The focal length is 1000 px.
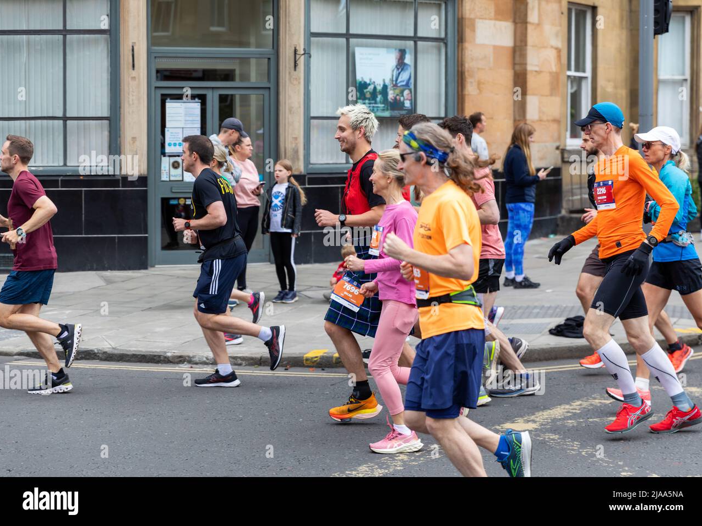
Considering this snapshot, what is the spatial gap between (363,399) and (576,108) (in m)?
13.2

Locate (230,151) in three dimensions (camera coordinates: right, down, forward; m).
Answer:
(-1.30, -1.20, 10.75)

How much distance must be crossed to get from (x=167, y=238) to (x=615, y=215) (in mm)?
8941

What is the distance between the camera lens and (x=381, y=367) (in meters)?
6.01

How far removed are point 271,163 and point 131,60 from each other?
239cm

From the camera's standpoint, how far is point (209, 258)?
7.61 m

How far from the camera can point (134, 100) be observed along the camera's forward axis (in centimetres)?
1356

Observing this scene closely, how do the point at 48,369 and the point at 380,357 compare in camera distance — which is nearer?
the point at 380,357

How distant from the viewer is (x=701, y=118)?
1988cm

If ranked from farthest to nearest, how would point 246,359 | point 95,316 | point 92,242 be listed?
point 92,242 → point 95,316 → point 246,359

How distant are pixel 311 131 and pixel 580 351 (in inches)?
266

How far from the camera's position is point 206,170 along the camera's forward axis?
757 centimetres

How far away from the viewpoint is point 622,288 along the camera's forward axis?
6157 mm

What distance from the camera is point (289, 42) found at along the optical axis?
1406cm

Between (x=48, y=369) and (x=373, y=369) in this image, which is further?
(x=48, y=369)

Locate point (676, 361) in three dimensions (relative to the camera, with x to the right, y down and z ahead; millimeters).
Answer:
(2627, 792, 8042)

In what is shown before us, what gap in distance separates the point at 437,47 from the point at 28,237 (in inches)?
365

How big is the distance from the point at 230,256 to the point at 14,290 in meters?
1.63

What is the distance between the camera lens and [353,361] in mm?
6547

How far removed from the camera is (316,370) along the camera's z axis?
330 inches
